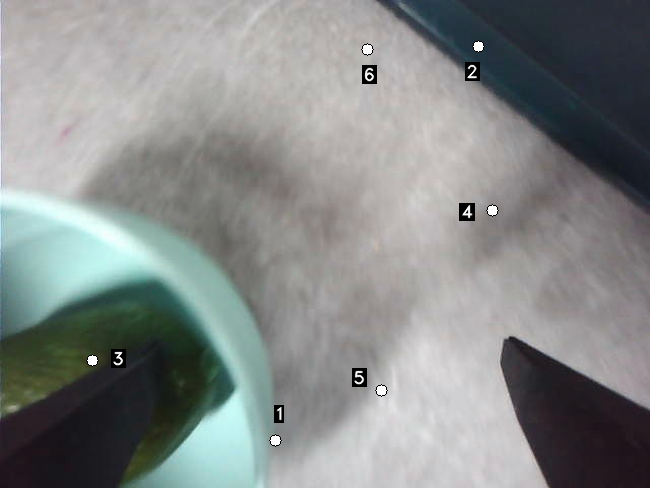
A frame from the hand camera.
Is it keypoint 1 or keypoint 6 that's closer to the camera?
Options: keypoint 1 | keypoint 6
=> keypoint 6
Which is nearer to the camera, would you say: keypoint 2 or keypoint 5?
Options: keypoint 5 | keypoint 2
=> keypoint 2
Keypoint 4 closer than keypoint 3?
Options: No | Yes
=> No
